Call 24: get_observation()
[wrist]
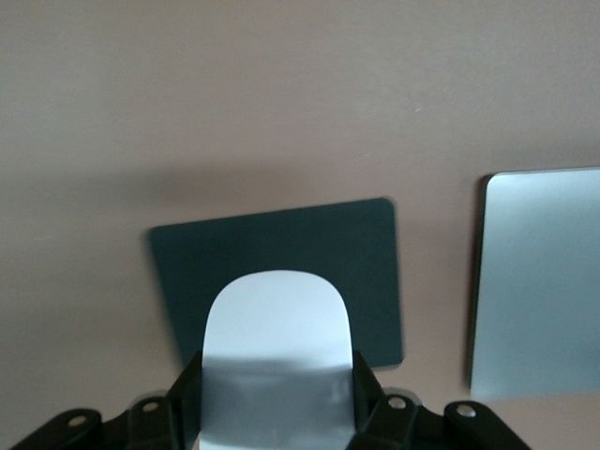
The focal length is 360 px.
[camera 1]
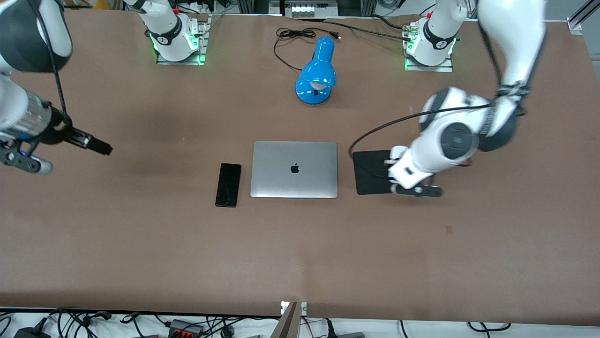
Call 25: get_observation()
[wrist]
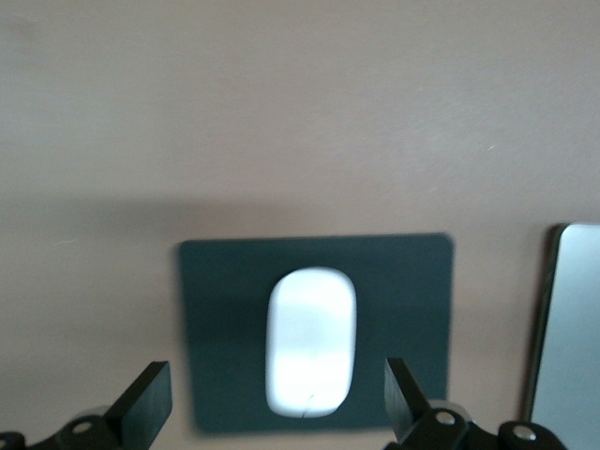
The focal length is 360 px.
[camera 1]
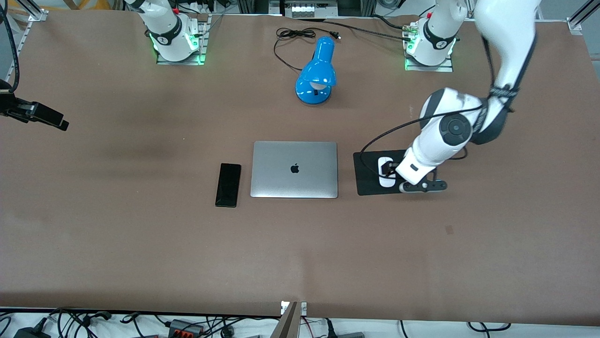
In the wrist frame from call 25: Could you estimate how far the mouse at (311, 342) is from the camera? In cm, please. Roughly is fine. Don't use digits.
twenty-seven centimetres
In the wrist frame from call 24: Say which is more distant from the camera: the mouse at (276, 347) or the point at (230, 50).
the point at (230, 50)
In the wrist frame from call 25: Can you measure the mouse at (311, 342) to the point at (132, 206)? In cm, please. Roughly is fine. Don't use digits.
sixteen centimetres
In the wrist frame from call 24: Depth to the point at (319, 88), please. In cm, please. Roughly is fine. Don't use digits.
twenty-seven centimetres
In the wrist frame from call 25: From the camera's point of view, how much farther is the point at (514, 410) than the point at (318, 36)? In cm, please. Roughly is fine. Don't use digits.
five centimetres
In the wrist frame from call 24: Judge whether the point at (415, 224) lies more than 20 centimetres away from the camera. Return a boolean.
true
